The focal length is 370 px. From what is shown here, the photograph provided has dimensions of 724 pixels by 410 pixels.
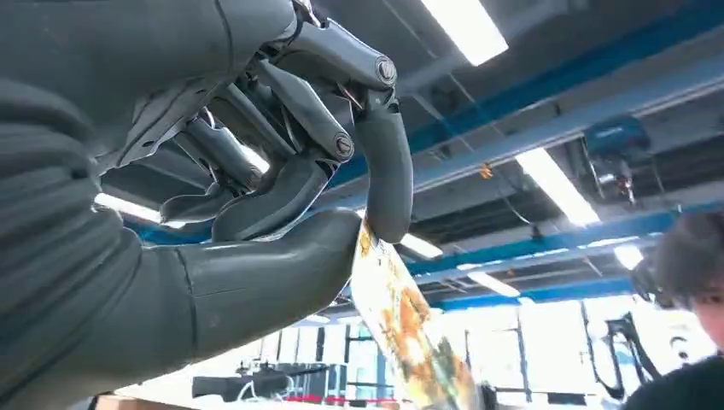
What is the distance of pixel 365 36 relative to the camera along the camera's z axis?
6.505 feet
